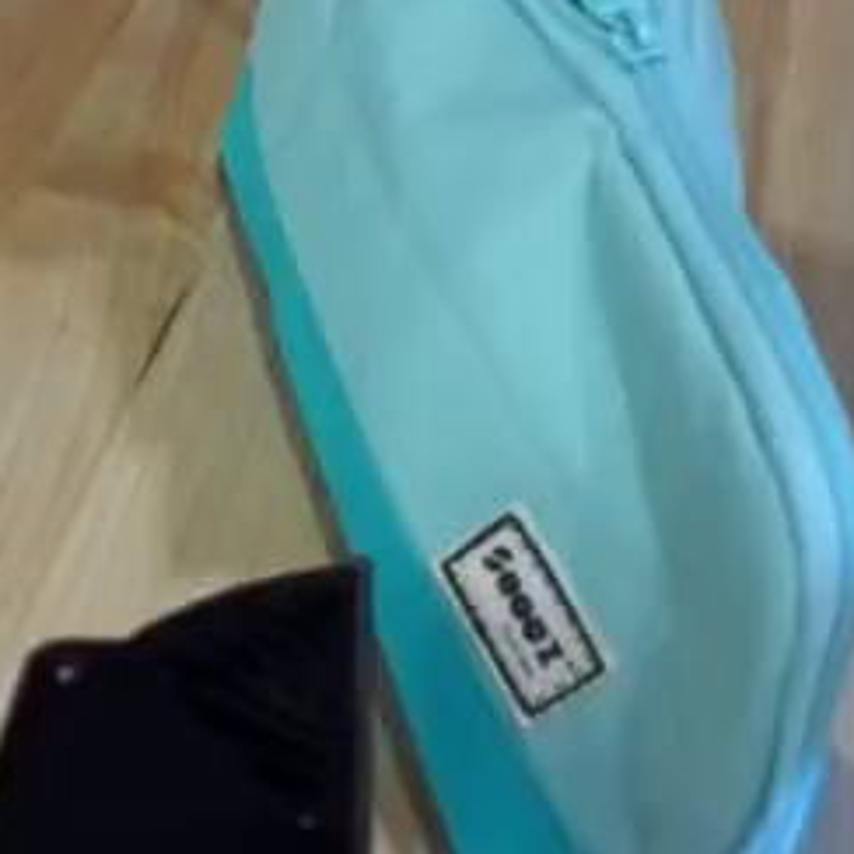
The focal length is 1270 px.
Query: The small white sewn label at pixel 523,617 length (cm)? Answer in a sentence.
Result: Tip to tip, the small white sewn label at pixel 523,617 measures about 3.2 cm.
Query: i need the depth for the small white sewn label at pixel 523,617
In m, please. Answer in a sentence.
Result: The z-distance from the camera to the small white sewn label at pixel 523,617 is 0.217 m.
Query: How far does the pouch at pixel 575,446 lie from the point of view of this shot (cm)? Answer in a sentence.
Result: The pouch at pixel 575,446 has a depth from the camera of 21.6 cm.
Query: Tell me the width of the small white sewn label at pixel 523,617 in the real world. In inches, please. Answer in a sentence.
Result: The physical width of the small white sewn label at pixel 523,617 comes out to 0.7 in.
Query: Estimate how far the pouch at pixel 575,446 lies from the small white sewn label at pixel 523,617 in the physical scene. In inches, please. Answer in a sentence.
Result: From the small white sewn label at pixel 523,617 to the pouch at pixel 575,446 it is 1.2 in.
